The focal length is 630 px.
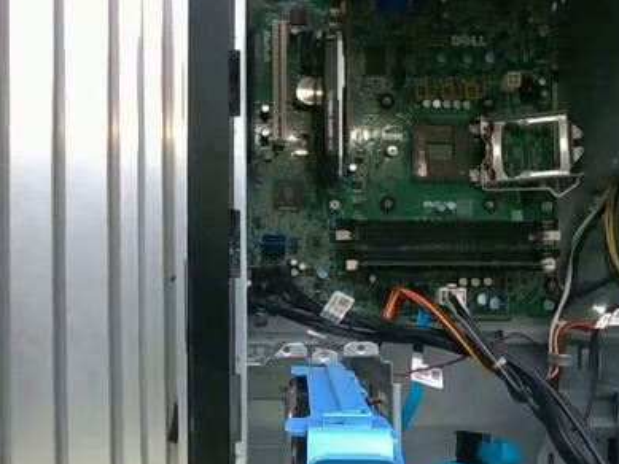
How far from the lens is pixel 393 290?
0.422 m

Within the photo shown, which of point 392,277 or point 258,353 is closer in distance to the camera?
point 258,353

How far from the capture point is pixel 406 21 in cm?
47.4

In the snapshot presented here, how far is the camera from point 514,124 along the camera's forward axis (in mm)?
467

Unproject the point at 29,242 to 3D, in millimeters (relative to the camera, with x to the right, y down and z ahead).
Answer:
(-202, 8, 453)

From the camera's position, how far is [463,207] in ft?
1.509

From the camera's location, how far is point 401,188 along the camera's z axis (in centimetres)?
45.9

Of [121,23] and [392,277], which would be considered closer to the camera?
[392,277]

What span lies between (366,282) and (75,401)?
22.5 cm

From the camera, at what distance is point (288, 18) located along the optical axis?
1.534 ft

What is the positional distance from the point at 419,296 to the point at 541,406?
10.4 centimetres

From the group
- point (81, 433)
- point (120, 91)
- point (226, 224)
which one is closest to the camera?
point (226, 224)

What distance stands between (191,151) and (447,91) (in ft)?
0.788

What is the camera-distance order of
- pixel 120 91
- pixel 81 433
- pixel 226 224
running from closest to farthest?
pixel 226 224 → pixel 81 433 → pixel 120 91

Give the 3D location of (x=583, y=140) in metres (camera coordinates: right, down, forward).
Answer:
(0.190, -0.063, 0.447)

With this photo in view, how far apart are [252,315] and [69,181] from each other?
0.166 meters

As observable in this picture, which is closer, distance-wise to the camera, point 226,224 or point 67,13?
point 226,224

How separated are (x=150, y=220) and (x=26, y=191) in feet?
0.301

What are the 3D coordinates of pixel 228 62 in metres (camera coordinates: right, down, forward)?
(-0.037, -0.078, 0.298)

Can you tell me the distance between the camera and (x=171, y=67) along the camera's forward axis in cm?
47.7

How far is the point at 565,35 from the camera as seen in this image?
0.479 m

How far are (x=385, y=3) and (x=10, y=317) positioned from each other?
353 mm

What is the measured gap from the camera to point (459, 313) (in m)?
0.413
